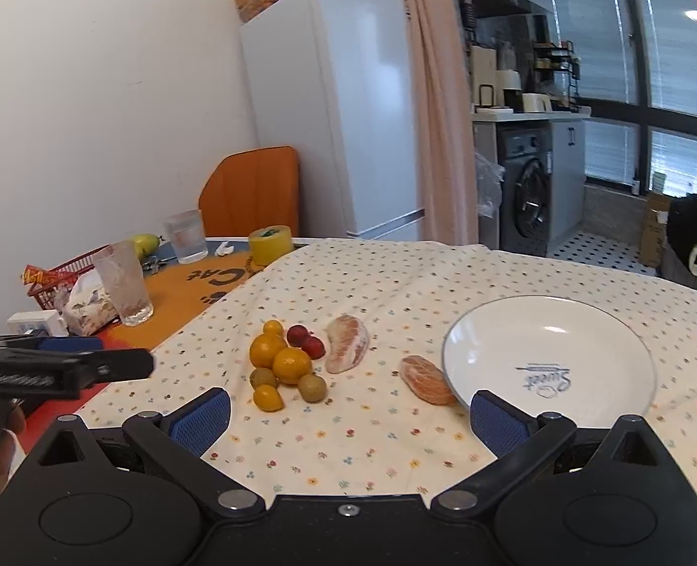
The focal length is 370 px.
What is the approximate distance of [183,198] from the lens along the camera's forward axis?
4.311 ft

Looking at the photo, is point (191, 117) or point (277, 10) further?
point (191, 117)

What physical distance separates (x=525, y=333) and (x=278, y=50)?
3.887 feet

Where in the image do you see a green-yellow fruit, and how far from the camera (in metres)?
(145, 243), 0.821 metres

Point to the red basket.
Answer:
(62, 272)

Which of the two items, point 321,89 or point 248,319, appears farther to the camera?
point 321,89

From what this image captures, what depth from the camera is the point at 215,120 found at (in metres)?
1.295

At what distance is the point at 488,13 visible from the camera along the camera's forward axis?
5.723ft

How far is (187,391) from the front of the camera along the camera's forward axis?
1.225 ft

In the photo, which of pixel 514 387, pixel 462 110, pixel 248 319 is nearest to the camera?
pixel 514 387

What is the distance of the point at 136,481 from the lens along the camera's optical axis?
0.053 meters

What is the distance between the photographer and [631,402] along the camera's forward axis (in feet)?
0.771

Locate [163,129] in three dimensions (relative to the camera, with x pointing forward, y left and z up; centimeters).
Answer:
(118.4, 68.0, 57.5)

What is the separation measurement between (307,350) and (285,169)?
0.925 m

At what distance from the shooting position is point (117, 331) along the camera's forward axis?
526 millimetres

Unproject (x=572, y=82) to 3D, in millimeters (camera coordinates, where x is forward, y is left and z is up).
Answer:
(2040, -1586, 1456)

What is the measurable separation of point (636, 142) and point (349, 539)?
2.929 meters

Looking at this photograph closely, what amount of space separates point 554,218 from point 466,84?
124.5 centimetres

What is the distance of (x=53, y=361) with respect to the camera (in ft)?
0.471
